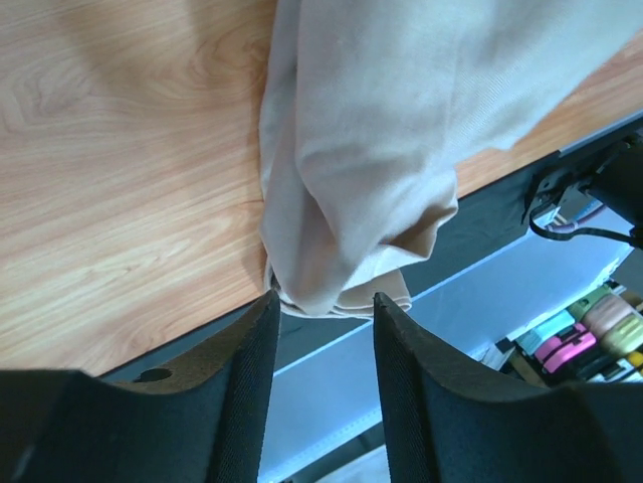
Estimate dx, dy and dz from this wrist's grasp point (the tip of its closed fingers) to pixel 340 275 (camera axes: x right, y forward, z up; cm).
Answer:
(0.6, 0.9, 0.8)

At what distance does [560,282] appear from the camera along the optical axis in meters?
0.670

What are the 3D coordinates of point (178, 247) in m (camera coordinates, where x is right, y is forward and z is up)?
(-0.082, 0.215, -0.001)

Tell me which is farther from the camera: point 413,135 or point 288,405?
point 288,405

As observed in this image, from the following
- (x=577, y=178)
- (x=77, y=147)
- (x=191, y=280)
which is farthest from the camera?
(x=577, y=178)

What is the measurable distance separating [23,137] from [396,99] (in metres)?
0.134

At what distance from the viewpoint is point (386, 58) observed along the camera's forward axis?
114mm

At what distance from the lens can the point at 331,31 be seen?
11.5cm

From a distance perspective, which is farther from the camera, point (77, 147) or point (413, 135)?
point (77, 147)

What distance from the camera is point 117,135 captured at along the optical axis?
0.157 m

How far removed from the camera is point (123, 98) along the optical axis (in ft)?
0.487

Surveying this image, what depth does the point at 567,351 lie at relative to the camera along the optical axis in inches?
133.32

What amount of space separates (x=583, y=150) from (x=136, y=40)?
0.376 metres

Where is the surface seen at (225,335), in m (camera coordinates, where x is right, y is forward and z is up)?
(-0.026, 0.098, -0.023)

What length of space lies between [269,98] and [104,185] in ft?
0.267

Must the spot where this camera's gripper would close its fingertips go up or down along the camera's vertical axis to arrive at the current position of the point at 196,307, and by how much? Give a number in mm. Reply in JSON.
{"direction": "down", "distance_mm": 21}

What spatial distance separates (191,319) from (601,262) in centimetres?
74.8

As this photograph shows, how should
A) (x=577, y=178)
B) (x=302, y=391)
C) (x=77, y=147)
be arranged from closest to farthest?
1. (x=77, y=147)
2. (x=577, y=178)
3. (x=302, y=391)

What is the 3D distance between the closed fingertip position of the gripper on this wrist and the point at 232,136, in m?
0.090

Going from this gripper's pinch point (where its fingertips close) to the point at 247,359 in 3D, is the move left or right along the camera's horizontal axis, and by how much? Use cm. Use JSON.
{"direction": "left", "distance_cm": 1.7}

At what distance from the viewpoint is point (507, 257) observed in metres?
0.458

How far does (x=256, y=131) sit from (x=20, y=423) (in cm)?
17.1

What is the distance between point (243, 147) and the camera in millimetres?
190

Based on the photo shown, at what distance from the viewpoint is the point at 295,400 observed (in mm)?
453

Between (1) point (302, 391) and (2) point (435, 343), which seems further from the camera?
(1) point (302, 391)

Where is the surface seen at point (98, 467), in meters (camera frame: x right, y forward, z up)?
(-0.023, 0.039, -0.022)
